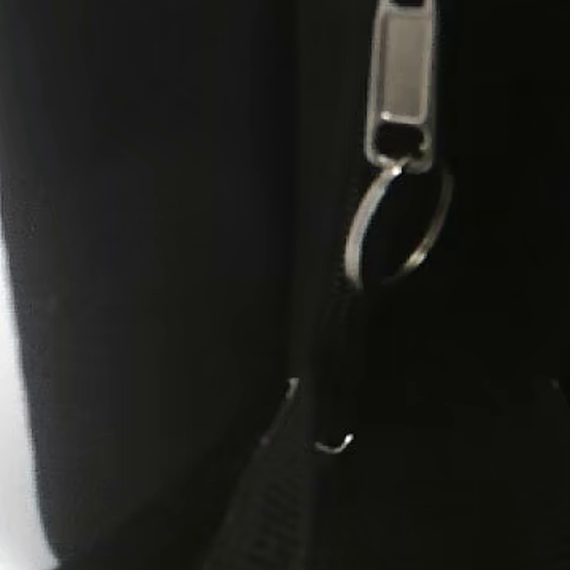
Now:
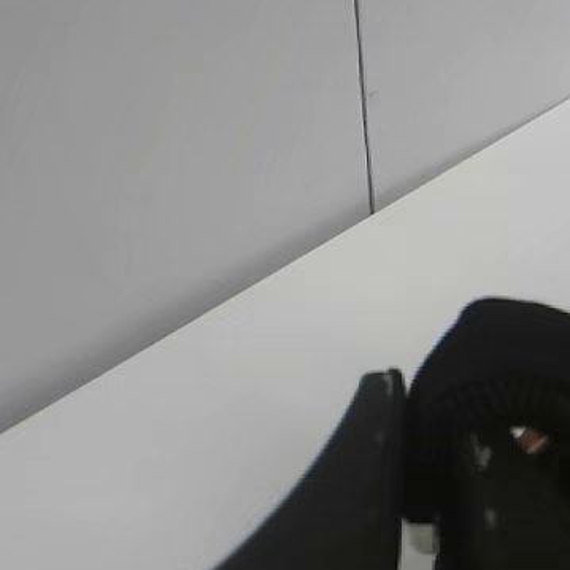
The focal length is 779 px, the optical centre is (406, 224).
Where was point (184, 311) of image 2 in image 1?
out of view
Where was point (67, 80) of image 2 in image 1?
out of view
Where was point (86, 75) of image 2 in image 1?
out of view
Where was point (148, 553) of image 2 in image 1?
out of view
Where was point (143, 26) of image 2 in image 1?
out of view
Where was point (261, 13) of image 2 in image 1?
out of view
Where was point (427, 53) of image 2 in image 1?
out of view
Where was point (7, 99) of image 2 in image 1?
out of view
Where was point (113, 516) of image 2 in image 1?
out of view
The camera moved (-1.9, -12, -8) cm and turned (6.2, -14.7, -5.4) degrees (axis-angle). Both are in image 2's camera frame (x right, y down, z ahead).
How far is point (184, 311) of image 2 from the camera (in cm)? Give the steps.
Same point in image 1: out of view, so can't triangulate
Depth ≈ 53.2 cm
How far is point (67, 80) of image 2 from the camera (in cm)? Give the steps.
Same point in image 1: out of view, so can't triangulate
Depth ≈ 41.9 cm
